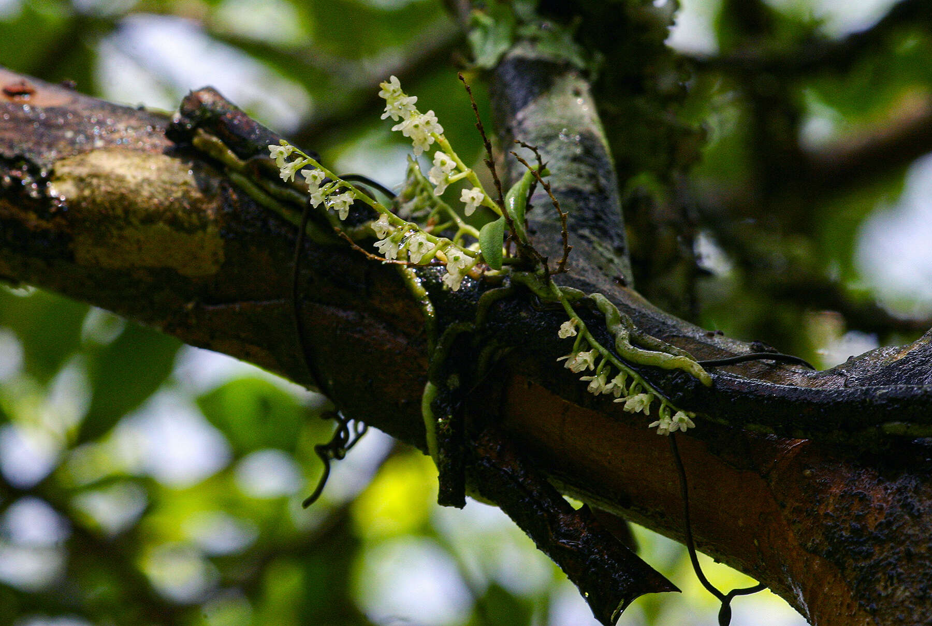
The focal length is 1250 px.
Between the thin twig at (486,144) and the spot at (127,140), the one more in the foreground is the thin twig at (486,144).
In this image, the depth of the green flower stem at (468,173) is roughly 33 cm.
From where the picture was taken, the spot at (565,411) is about 34 cm away.
The 3D distance between the cluster of small white flowers at (423,142) and the thin twig at (486,144) comes to 2 cm.
The depth of the spot at (812,404) is 30 cm.
The cluster of small white flowers at (423,142) sits 32 cm from the camera.
